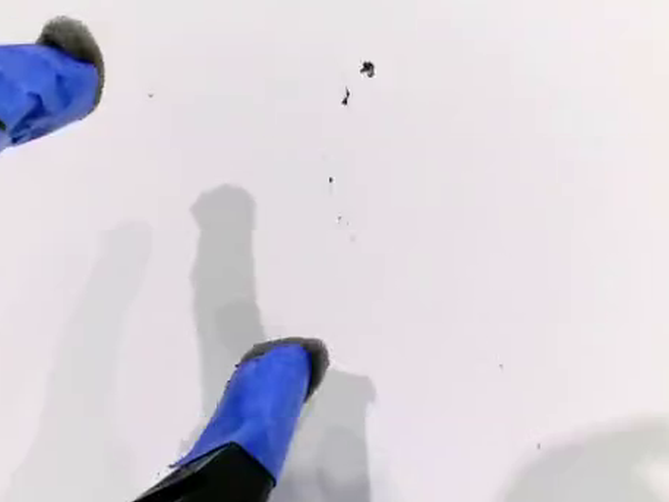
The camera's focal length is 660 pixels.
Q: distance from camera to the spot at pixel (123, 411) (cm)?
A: 18.7
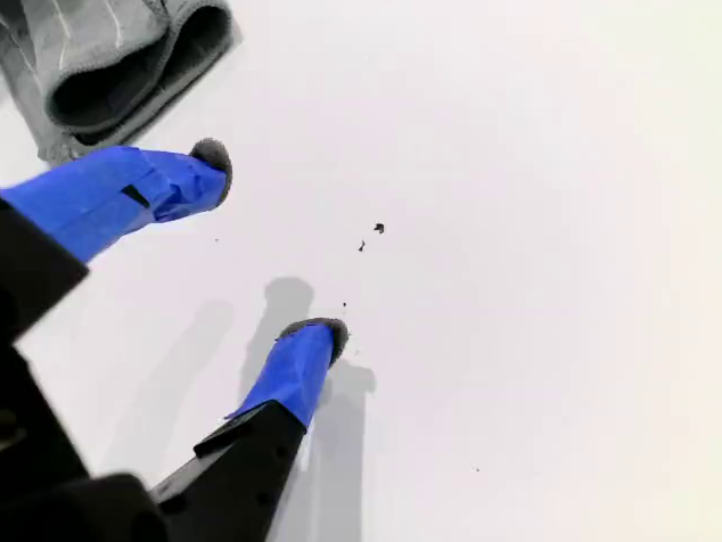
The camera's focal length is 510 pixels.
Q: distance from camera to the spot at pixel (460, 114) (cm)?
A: 16.1
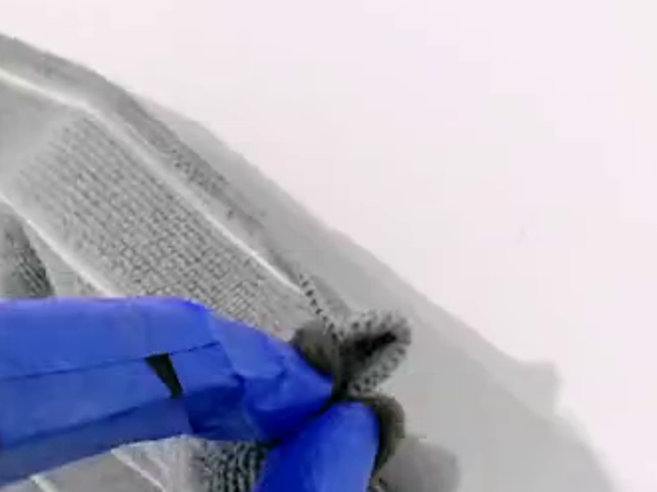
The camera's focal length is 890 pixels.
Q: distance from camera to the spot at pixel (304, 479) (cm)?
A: 11.5
